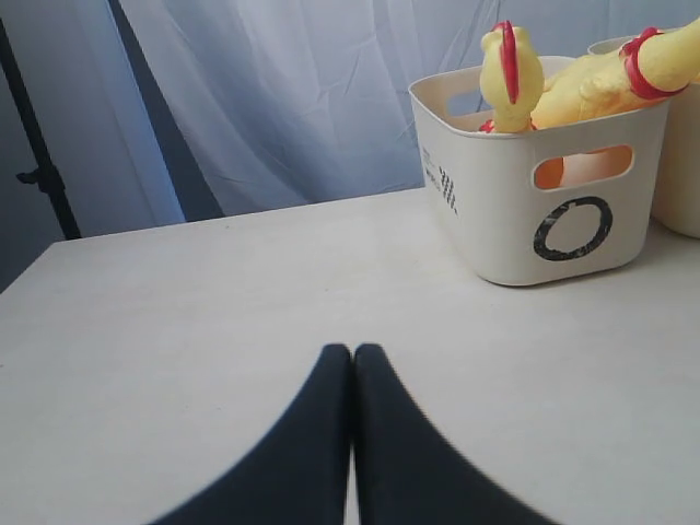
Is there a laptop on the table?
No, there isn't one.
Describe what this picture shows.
A dark gripper points over a mostly empty white table, with a pale bin of yellow and red rubber chicken toys at the back right and a light sheet hanging behind.
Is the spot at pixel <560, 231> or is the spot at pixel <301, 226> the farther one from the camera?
The spot at pixel <301, 226>.
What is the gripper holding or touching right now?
The gripper does not appear to be holding anything.
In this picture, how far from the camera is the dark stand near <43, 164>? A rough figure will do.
Around 77 centimetres.
